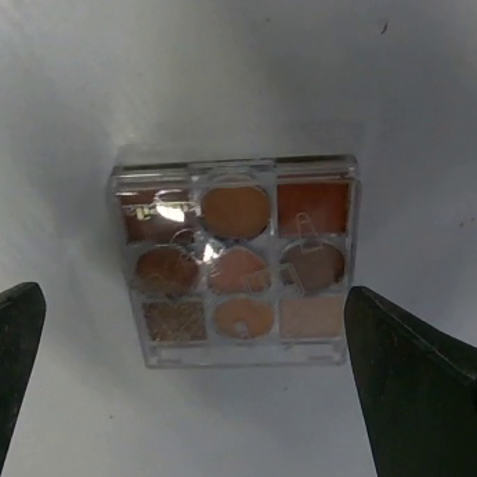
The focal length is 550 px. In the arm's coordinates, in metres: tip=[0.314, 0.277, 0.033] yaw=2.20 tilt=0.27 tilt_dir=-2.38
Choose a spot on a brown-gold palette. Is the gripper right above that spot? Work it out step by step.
Brown-gold palette: at (238, 246)
Where the gripper would land: (194, 266)
Offset right in the image ≈ 0.012 m
Offset up in the image ≈ 0.008 m
Image right, in the arm's axes = (cos(yaw), sin(yaw)) = (cos(2.20), sin(2.20)) = (-0.589, 0.808)
Image up, in the arm's axes = (-sin(yaw), cos(yaw)) = (-0.808, -0.589)
Move = offset right × image right + offset up × image up = 0.012 × (-0.589, 0.808) + 0.008 × (-0.808, -0.589) = (-0.014, 0.005) m
Goal = tip + move = (0.314, 0.277) + (-0.014, 0.005) = (0.300, 0.282) m
Length of the move = √((-0.014)² + 0.005²) = 0.015 m
Lined up (within 0.02 m)? 0.015 < 0.02, so yes
